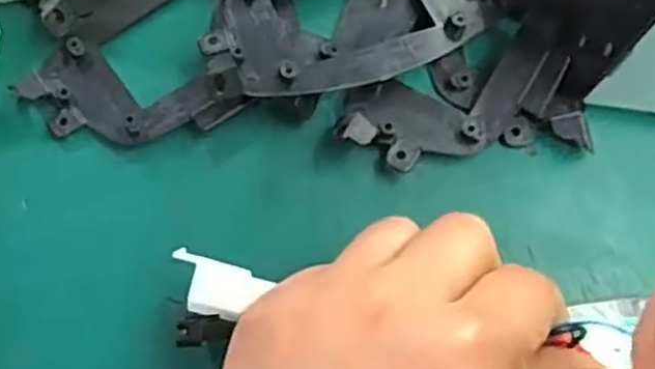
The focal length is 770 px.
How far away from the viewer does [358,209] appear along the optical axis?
28.1 cm

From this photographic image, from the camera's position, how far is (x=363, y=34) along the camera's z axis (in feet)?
0.987

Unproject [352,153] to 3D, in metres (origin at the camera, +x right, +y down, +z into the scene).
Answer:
(0.009, -0.011, 0.287)

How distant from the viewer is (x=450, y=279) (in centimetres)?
22.0

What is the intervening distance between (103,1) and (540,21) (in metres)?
0.171

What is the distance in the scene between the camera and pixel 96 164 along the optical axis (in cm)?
27.4

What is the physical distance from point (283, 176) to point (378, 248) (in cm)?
6.8

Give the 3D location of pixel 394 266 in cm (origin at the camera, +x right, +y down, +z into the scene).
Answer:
(1.7, 2.2, 21.5)

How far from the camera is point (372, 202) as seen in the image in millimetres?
282

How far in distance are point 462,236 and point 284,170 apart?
0.079 m

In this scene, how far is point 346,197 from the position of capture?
282 millimetres

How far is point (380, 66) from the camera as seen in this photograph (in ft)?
0.940

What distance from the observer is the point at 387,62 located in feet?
0.943

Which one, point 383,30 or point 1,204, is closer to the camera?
point 1,204

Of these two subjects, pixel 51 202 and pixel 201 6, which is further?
pixel 201 6

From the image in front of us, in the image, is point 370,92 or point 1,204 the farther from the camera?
point 370,92

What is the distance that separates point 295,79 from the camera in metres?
0.280

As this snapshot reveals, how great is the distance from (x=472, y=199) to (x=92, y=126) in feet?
0.457

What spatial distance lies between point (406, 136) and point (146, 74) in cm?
10.0

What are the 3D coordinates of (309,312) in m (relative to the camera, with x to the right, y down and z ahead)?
(-0.005, 0.035, 0.211)
